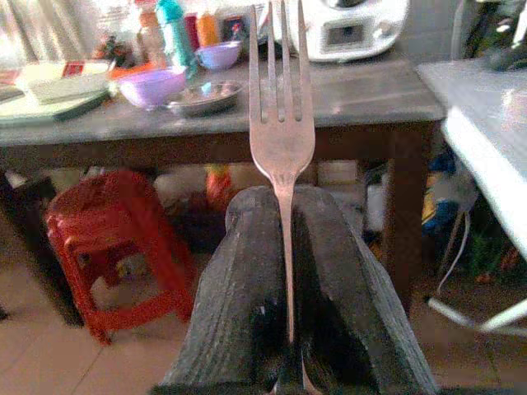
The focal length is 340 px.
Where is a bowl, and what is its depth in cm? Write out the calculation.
Position in the image: (218, 57)
Endpoints: (199, 61), (240, 52)
Apparent size = √((240 - 199)² + (61 - 52)²) = 42 px
True size ≈ 13.0 cm
Depth = focal length × true size / apparent size = 340 × 13.0 / 42 = 105.2 cm
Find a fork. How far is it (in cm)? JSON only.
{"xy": [282, 143], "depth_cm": 11.0}
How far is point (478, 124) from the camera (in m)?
0.418
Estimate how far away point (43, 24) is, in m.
1.222
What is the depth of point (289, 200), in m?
0.095
